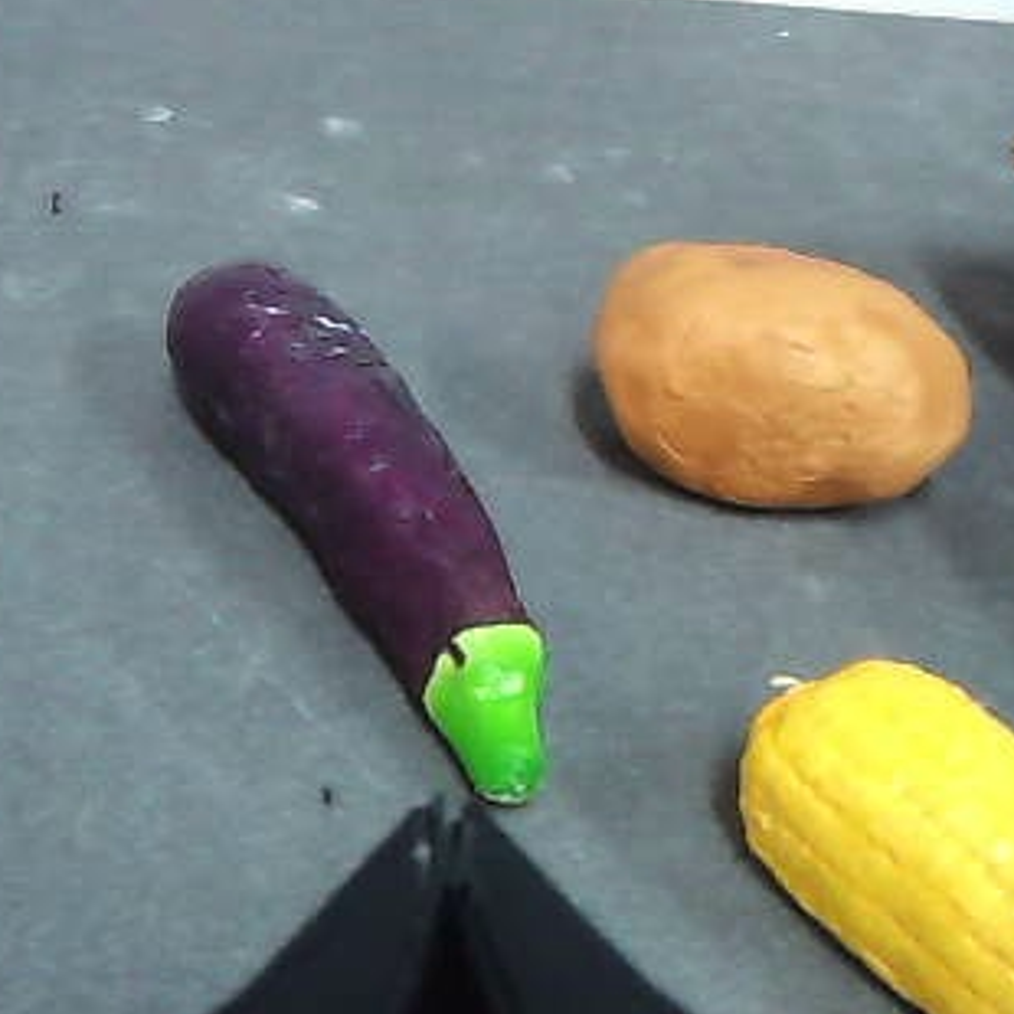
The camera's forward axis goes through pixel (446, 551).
Question: Find the eggplant in the camera frame (x right, y down, z forward) and report its coordinates in m.
Answer: (-0.033, -0.034, 0.320)

Question: What translation vector, in m, points from the camera to the brown potato? Axes: x right, y down, z forward.
Answer: (0.074, -0.040, 0.338)

